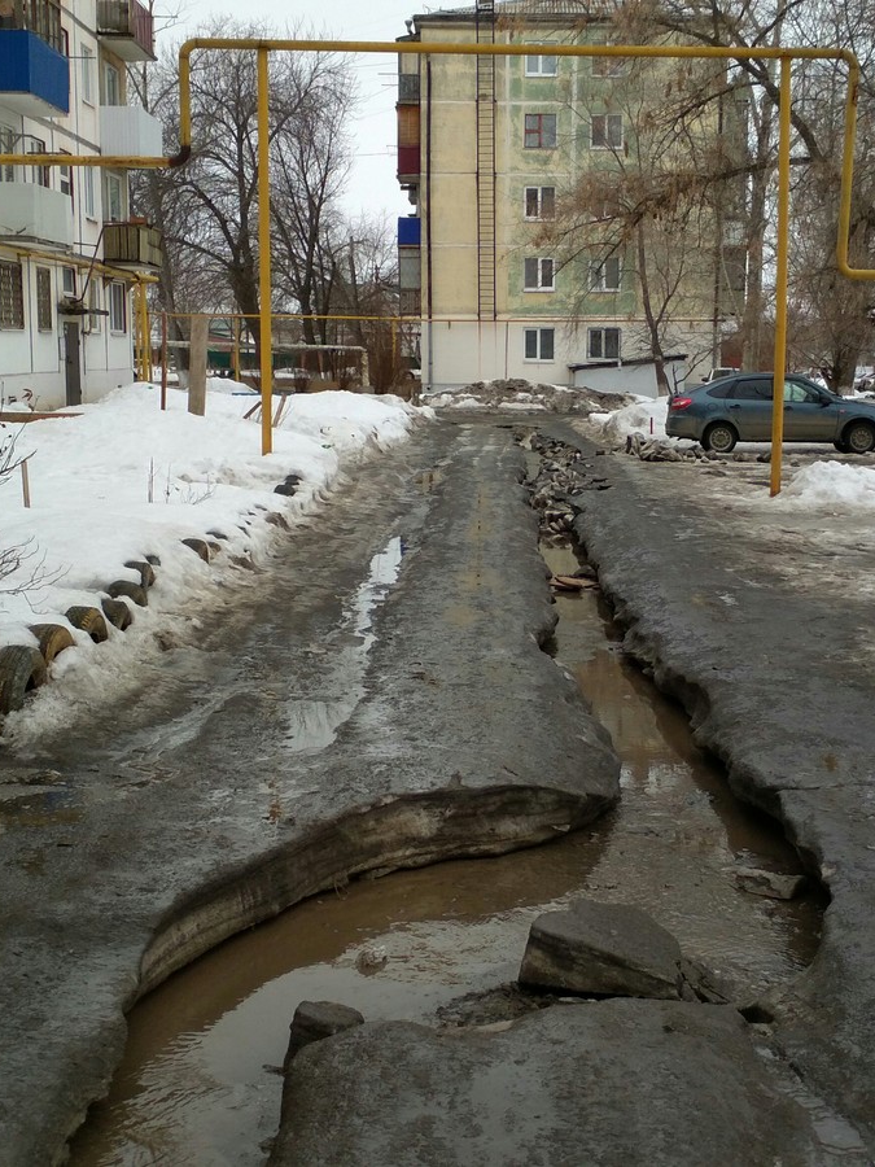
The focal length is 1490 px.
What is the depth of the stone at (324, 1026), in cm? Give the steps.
Opposite edges: (284, 1063), (363, 1016)
Physical span ~ 26.2 cm
Span in the image = sqrt((363 - 284)**2 + (1063 - 1016)**2) = 92 px
Depth = focal length * physical span / span in the image = 1490 * 26.2 / 92 = 424.3 cm
